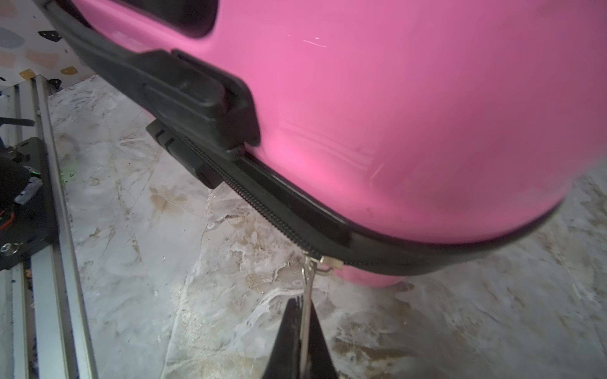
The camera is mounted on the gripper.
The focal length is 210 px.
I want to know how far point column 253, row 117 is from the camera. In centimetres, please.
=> 7.5
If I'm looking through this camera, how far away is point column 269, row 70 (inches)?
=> 2.5
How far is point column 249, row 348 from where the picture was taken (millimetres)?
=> 184
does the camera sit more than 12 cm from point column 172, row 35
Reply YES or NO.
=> NO
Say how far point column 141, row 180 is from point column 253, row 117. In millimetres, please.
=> 287
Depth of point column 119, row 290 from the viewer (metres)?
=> 0.218
